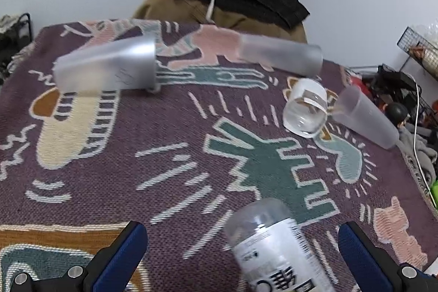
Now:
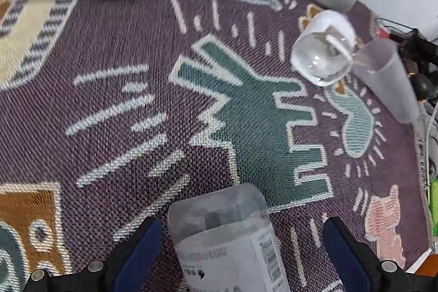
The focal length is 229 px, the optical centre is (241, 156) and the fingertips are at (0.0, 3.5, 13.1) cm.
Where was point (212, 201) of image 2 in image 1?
[252, 210]
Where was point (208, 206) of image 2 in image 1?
[250, 216]
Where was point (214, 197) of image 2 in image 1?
[253, 207]
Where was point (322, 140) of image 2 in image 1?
[321, 175]
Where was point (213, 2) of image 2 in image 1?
[219, 92]
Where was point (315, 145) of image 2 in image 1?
[316, 180]
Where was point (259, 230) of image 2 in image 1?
[288, 219]
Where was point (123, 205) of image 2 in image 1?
[188, 234]
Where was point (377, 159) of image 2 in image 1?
[371, 181]
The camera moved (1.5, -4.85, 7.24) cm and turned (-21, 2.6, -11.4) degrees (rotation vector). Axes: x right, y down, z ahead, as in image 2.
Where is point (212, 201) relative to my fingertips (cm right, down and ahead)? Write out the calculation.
In image 1: (252, 210)
Lens distortion: small
With the camera's turn undone = (252, 210) rotated by (21, -2.6, 11.4) degrees = (239, 125)
Disparity in y = 125 - 201 = -76 px
Pixels from centre = 125 - 156 = -31 px
Depth = (focal length · move down - pixels from centre · move ahead) / disparity = (229 · (-4.85) - (-31) · 7.24) / (-76) = (-1110.65 - (-224.44)) / (-76) = -886.21 / (-76) = 11.7 cm
Right of the camera = (x - centre x) · depth / focal length = (212 - 241) · 11.7 / 229 = -1.5 cm
Down from the camera = (y - centre y) · depth / focal length = (201 - 156) · 11.7 / 229 = 2.3 cm
From the fingertips = (right, down, depth) - fingertips = (-1.5, 2.3, 11.7) - (0.0, 3.5, 13.1) = (-1.5, -1.2, -1.4) cm
Would the fingertips close on that exact spot? maybe
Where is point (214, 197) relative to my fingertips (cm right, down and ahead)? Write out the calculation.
In image 1: (253, 207)
Lens distortion: small
With the camera's turn undone = (253, 207) rotated by (21, -2.6, 11.4) degrees = (241, 123)
Disparity in y = 123 - 197 = -74 px
Pixels from centre = 123 - 156 = -33 px
Depth = (focal length · move down - pixels from centre · move ahead) / disparity = (229 · (-4.85) - (-33) · 7.24) / (-74) = (-1110.65 - (-238.92)) / (-74) = -871.73 / (-74) = 11.8 cm
Right of the camera = (x - centre x) · depth / focal length = (214 - 241) · 11.8 / 229 = -1.4 cm
Down from the camera = (y - centre y) · depth / focal length = (197 - 156) · 11.8 / 229 = 2.1 cm
From the fingertips = (right, down, depth) - fingertips = (-1.4, 2.1, 11.8) - (0.0, 3.5, 13.1) = (-1.4, -1.4, -1.3) cm
Would the fingertips close on that exact spot? maybe
